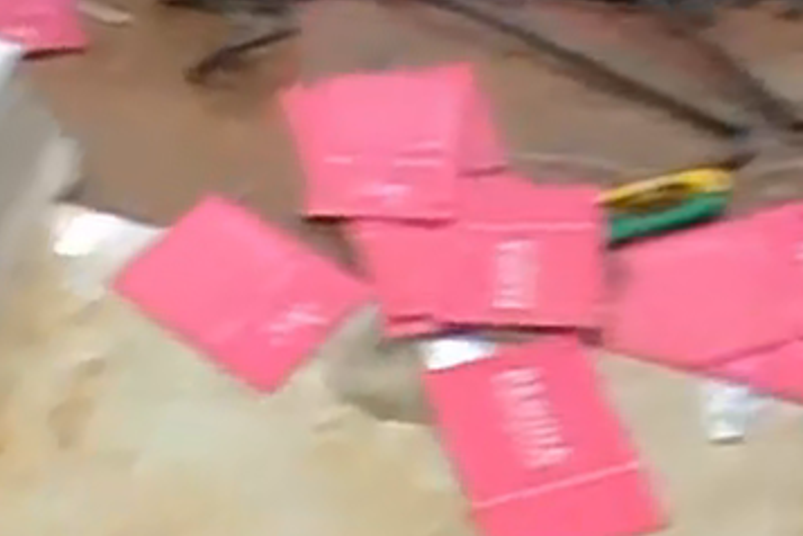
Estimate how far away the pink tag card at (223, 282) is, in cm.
59.5
